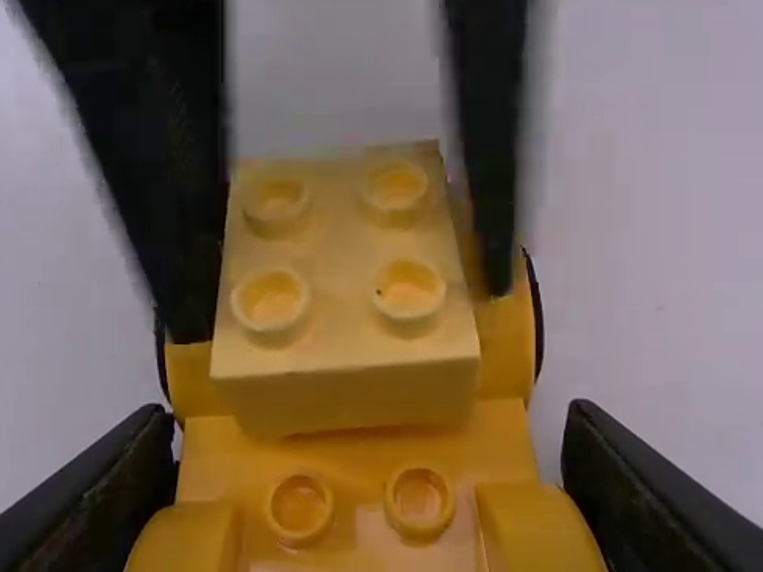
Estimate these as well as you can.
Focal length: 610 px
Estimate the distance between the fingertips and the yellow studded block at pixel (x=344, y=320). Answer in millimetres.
Distance is 28 mm.
